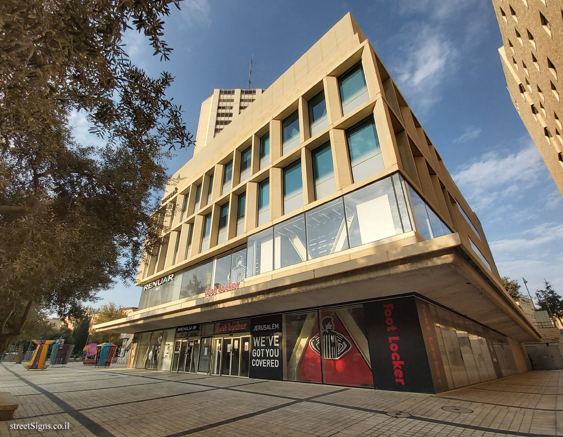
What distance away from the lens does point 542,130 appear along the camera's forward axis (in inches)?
997

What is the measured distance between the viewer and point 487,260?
91.5 ft

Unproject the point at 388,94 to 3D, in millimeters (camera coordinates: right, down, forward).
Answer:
(6111, -7079, 14695)

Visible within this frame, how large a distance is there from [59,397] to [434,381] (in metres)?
12.6

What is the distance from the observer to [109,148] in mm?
8969

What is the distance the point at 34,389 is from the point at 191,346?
1036 cm

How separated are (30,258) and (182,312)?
11912 mm

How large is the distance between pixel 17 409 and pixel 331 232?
11.1m

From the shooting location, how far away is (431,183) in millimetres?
15984

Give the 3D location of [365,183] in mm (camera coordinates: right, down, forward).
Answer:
(3639, -1502, 11188)

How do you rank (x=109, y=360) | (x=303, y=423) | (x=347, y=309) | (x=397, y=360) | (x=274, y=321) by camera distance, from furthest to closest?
(x=109, y=360) > (x=274, y=321) > (x=347, y=309) > (x=397, y=360) > (x=303, y=423)

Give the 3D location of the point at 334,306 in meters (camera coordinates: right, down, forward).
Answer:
(2.48, 4.11, 12.02)

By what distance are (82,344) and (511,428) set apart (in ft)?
234

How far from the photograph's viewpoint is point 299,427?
5402 mm

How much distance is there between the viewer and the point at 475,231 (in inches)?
1164

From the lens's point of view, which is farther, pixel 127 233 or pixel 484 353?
pixel 484 353

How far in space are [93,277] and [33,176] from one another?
5108mm

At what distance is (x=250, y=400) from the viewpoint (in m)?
8.15

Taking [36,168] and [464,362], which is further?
[464,362]

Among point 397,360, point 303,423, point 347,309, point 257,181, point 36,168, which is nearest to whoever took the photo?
point 303,423

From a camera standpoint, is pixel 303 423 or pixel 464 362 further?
pixel 464 362

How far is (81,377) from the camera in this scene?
49.9 feet

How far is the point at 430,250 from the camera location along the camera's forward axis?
24.3 feet
